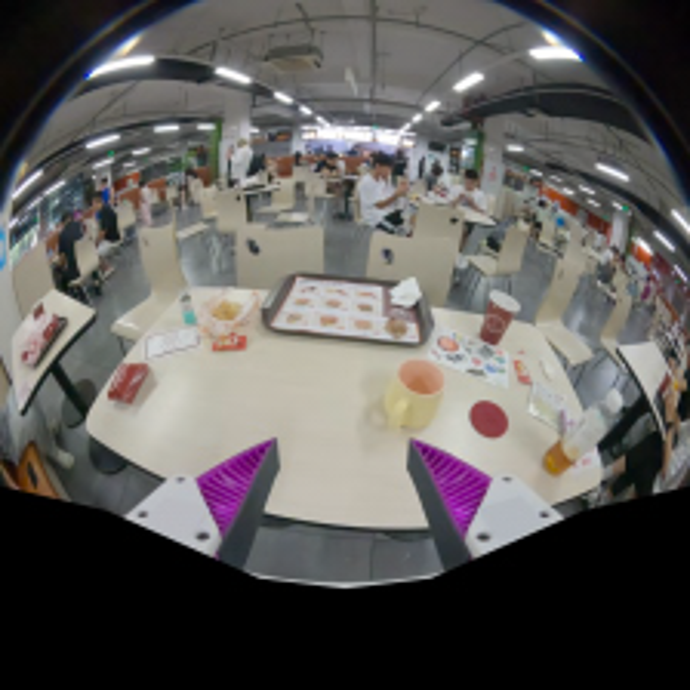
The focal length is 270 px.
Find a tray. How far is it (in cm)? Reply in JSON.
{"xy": [420, 315], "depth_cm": 69.1}
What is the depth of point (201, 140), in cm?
462.1
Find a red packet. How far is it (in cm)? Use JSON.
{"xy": [127, 380], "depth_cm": 42.4}
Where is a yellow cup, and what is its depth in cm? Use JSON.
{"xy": [414, 398], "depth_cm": 40.2}
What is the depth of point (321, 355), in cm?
58.2
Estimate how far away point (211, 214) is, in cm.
277.4
